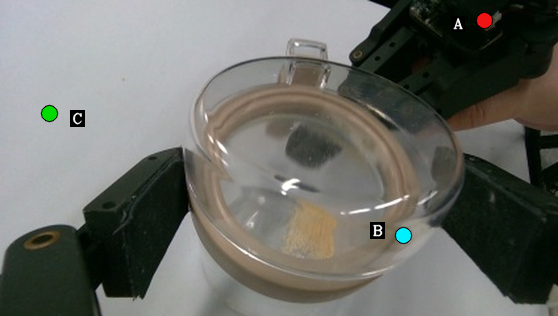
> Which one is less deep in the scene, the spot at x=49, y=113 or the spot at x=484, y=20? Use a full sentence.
Comparing the spot at x=49, y=113 with the spot at x=484, y=20, the nearer to the camera is the spot at x=484, y=20.
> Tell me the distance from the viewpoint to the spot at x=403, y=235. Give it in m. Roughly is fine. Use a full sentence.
Looking through the camera, the spot at x=403, y=235 is about 0.08 meters away.
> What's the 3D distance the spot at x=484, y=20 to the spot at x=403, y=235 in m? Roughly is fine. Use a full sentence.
The segment joining the spot at x=484, y=20 and the spot at x=403, y=235 has a length of 0.10 meters.
